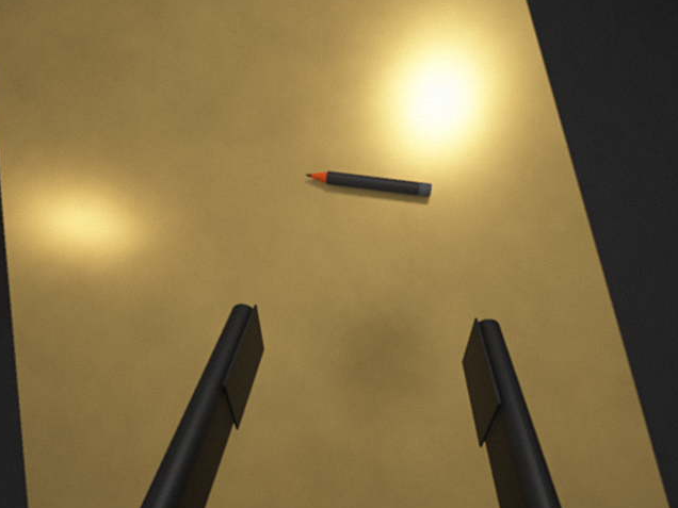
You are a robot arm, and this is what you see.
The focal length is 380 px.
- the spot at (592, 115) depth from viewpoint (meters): 1.15
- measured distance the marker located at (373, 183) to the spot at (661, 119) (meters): 1.31
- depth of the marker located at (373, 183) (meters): 0.31
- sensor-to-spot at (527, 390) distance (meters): 0.29
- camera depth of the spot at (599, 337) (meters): 0.29
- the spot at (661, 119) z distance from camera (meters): 1.12
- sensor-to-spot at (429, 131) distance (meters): 0.32
